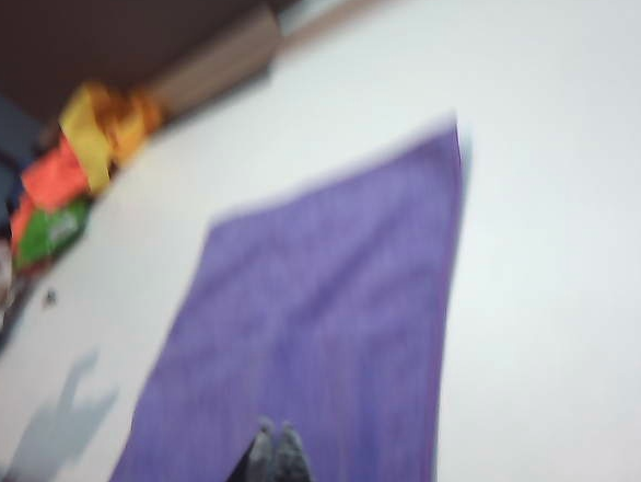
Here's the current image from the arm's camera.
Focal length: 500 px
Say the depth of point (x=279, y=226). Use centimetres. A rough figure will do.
about 46 cm
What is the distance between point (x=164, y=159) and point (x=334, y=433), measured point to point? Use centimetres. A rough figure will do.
about 64 cm
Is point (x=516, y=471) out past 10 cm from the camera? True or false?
true
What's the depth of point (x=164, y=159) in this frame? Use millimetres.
about 819 mm
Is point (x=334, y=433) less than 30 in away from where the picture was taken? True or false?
true
